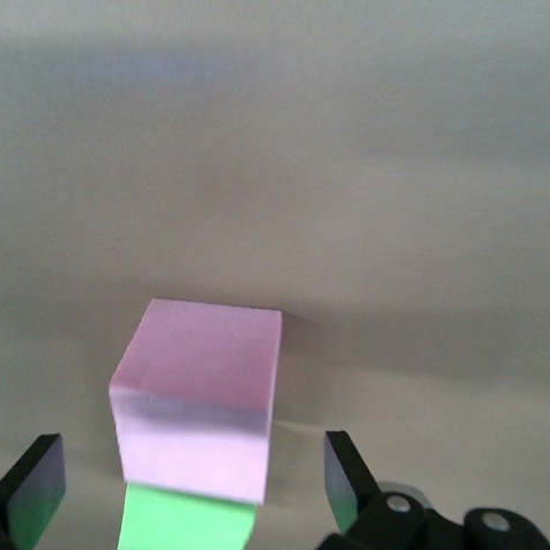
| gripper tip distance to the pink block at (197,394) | 1.7 cm |
